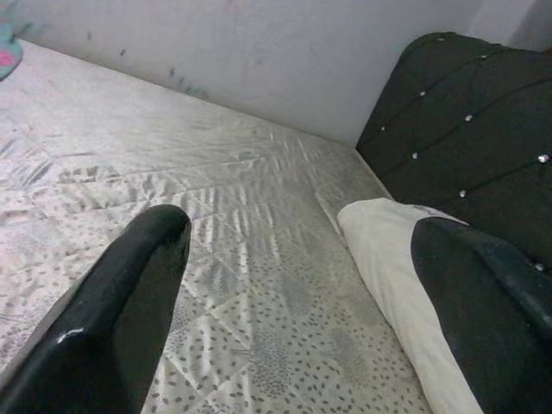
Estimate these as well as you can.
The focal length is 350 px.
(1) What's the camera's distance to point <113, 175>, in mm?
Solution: 760 mm
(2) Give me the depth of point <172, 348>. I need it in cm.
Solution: 47.5 cm
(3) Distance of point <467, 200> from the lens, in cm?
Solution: 95.9 cm
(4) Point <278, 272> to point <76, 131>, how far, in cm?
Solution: 61.4 cm
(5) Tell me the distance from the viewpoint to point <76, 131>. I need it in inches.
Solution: 33.8 in
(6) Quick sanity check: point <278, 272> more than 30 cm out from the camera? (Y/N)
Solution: Y
